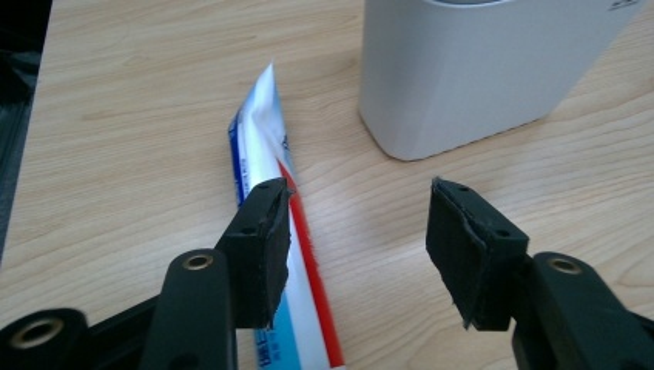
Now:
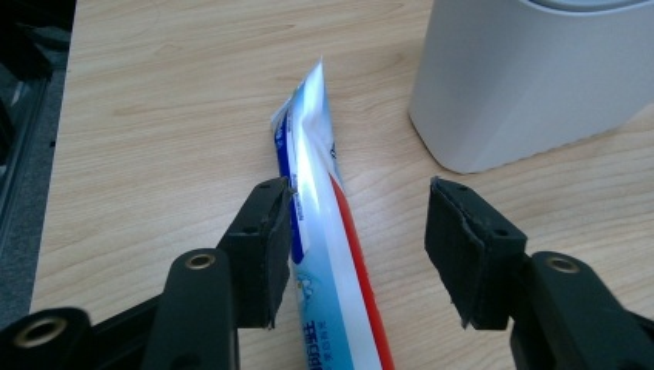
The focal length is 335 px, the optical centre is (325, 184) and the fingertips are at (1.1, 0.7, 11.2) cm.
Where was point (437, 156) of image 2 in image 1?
[384, 147]
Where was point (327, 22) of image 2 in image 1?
[286, 33]
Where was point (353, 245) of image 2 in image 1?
[302, 229]
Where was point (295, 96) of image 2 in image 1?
[247, 93]
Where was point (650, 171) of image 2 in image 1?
[574, 154]
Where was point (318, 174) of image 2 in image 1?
[269, 165]
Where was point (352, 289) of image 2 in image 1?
[297, 268]
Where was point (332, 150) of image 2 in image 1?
[284, 143]
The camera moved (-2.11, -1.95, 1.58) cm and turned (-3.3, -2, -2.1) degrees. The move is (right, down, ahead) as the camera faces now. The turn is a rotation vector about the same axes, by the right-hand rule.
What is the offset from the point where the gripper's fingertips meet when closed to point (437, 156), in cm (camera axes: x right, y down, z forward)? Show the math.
In image 1: (384, 147)
Lens distortion: small
Without the rotation = (384, 147) rotated by (3.3, 2, 2.1) degrees = (398, 129)
Disparity in x = 398 - 437 = -39 px
Pixels from centre = 398 - 325 = 73 px
Depth = (focal length × move right - pixels from centre × move ahead) / disparity = (335 × (-2.11) - 73 × 1.58) / (-39) = (-706.85 - 115.34) / (-39) = -822.19 / (-39) = 21.1 cm
Right of the camera = (x - centre x) × depth / focal length = (437 - 325) × 21.1 / 335 = 7.1 cm
Down from the camera = (y - centre y) × depth / focal length = (156 - 184) × 21.1 / 335 = -1.8 cm
Offset = (right, down, depth) - fingertips = (7.1, -1.8, 21.1) - (1.1, 0.7, 11.2) = (6.0, -2.5, 9.9) cm
Between the fingers? no
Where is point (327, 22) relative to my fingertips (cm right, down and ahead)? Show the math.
In image 1: (286, 33)
Lens distortion: small
Without the rotation = (286, 33) rotated by (3.3, 2, 2.1) degrees = (303, 9)
Disparity in x = 303 - 327 = -24 px
Pixels from centre = 303 - 325 = -22 px
Depth = (focal length × move right - pixels from centre × move ahead) / disparity = (335 × (-2.11) - (-22) × 1.58) / (-24) = (-706.85 - (-34.76)) / (-24) = -672.09 / (-24) = 28.0 cm
Right of the camera ≈ 0.2 cm
Down from the camera ≈ -13.7 cm
Offset = (right, down, depth) - fingertips = (0.2, -13.7, 28.0) - (1.1, 0.7, 11.2) = (-0.9, -14.4, 16.8) cm
Between the fingers? no
